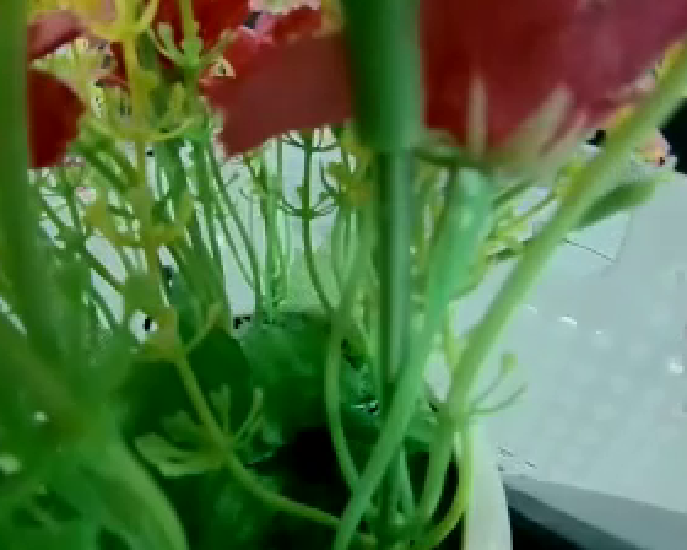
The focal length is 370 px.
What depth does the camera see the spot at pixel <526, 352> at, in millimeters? 864 mm
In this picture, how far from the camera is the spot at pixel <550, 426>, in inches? 27.6 in
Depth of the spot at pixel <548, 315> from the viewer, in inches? 38.1 in
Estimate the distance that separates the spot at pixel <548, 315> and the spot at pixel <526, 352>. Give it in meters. 0.169 m
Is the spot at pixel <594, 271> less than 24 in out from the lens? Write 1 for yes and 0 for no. 0
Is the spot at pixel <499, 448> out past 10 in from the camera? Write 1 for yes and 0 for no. 1
